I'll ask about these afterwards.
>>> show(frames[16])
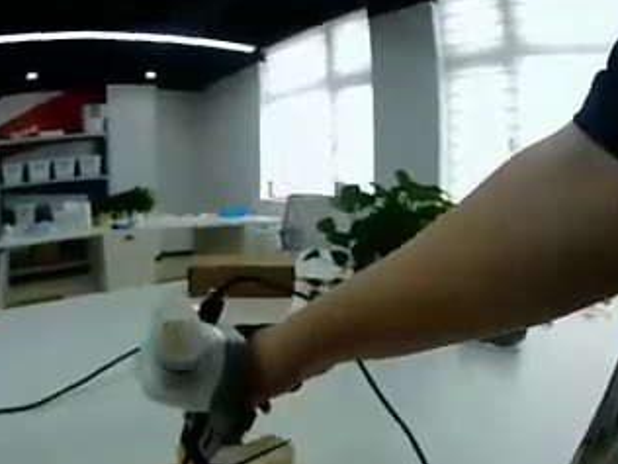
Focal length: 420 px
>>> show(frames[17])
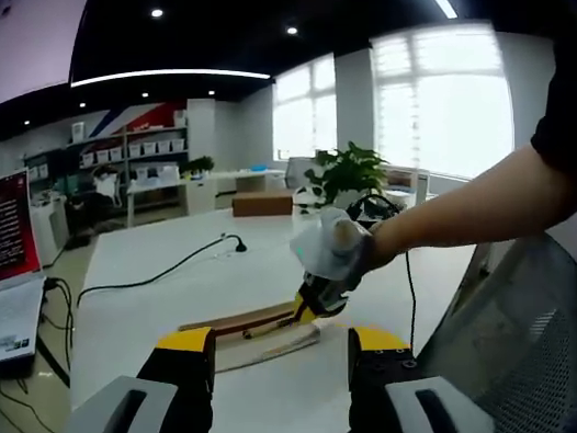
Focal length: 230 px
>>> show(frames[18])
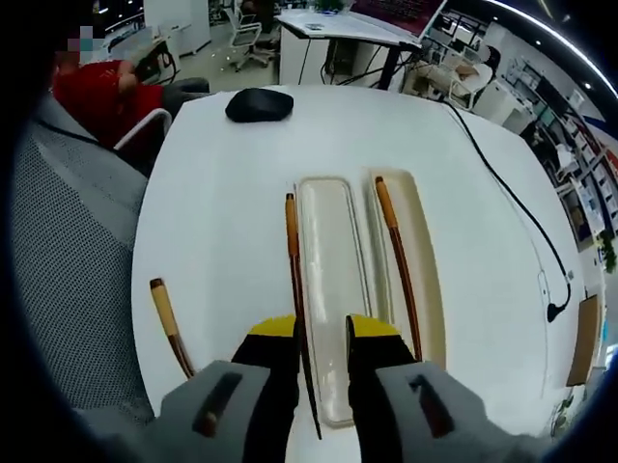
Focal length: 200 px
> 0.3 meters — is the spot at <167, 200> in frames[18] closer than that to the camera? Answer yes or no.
Yes
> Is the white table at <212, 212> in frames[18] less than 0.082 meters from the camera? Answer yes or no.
No
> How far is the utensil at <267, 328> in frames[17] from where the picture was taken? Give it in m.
The z-distance from the camera to the utensil at <267, 328> in frames[17] is 0.39 meters.
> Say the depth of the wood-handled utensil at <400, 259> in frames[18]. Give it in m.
The wood-handled utensil at <400, 259> in frames[18] lies at roughly 0.18 meters from the camera.
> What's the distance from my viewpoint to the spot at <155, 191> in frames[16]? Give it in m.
The spot at <155, 191> in frames[16] is at a depth of 5.62 meters.
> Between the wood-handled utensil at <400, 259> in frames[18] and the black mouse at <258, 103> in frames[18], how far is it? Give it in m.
A straight line from the black mouse at <258, 103> in frames[18] to the wood-handled utensil at <400, 259> in frames[18] would be 0.26 meters long.
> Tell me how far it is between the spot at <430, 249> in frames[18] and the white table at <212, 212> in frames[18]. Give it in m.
The actual distance between the spot at <430, 249> in frames[18] and the white table at <212, 212> in frames[18] is close to 0.21 meters.
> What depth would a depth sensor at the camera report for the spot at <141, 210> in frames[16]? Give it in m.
From where the picture was taken, the spot at <141, 210> in frames[16] is about 3.37 meters away.
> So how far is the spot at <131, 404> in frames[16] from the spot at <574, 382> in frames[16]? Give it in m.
Measured in 3D, the distance from the spot at <131, 404> in frames[16] to the spot at <574, 382> in frames[16] is 0.80 meters.
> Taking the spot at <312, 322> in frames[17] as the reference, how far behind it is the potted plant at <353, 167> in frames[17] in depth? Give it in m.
Depth-wise, the potted plant at <353, 167> in frames[17] exceeds the spot at <312, 322> in frames[17] by 0.69 meters.
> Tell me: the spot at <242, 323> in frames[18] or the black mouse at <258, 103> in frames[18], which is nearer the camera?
Of the spot at <242, 323> in frames[18] and the black mouse at <258, 103> in frames[18], the lower depth value goes to the spot at <242, 323> in frames[18].
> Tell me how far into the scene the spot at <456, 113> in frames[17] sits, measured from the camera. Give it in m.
From the lens, the spot at <456, 113> in frames[17] is about 1.68 meters away.
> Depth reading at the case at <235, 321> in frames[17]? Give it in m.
From where the picture was taken, the case at <235, 321> in frames[17] is about 0.39 meters away.
